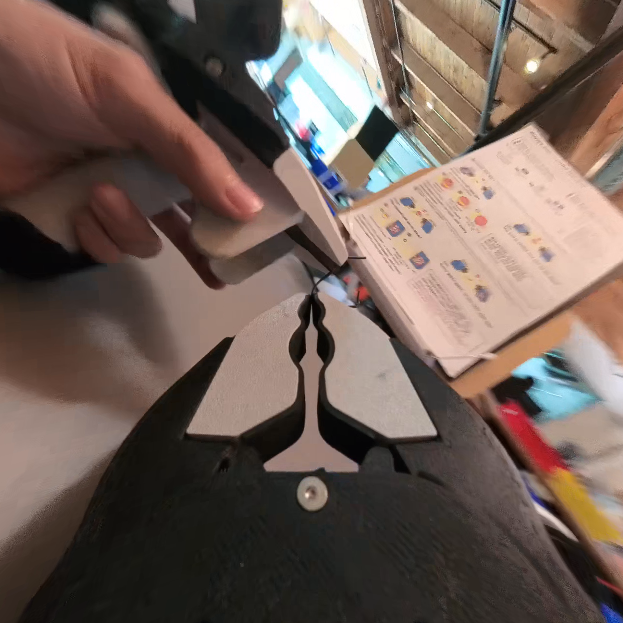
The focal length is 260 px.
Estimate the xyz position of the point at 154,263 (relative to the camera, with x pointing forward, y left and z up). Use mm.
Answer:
(206, 123, 38)

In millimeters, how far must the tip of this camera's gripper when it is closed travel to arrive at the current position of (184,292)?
124

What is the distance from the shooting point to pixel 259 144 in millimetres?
107

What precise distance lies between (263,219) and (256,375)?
6.9 cm

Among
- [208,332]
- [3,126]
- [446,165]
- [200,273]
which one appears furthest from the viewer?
[446,165]

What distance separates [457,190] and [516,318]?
226mm

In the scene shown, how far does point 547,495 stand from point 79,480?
2062mm

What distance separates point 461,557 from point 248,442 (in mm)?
46

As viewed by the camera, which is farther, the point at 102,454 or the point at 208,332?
the point at 208,332

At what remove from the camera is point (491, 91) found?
11.433 feet

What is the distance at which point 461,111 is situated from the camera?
494.8cm

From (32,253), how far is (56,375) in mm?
55

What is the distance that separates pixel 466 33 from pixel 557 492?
5723 millimetres

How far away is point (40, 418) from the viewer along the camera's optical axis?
0.107 m

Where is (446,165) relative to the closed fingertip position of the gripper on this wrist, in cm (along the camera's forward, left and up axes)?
(30.7, -23.4, 24.5)

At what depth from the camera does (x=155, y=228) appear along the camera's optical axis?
22.8 centimetres

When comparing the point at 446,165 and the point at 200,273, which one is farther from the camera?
the point at 446,165

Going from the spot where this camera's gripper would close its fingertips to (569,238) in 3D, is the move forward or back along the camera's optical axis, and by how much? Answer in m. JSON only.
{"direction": "forward", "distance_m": 0.270}

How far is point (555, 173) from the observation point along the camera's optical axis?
1.519ft

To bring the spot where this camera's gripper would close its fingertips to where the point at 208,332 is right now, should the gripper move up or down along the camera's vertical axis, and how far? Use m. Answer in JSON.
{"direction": "down", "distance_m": 0.025}

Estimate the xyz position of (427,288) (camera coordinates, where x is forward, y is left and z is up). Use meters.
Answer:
(0.387, -0.172, 0.033)

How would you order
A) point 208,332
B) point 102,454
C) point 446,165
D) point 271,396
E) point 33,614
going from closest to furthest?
point 33,614, point 271,396, point 102,454, point 208,332, point 446,165

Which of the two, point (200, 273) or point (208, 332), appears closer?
point (200, 273)

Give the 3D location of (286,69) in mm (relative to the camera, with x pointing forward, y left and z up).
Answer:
(2526, 246, 2341)

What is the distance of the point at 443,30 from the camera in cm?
399.9

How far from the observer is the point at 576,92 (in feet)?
7.548

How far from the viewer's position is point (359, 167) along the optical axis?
1.867 metres
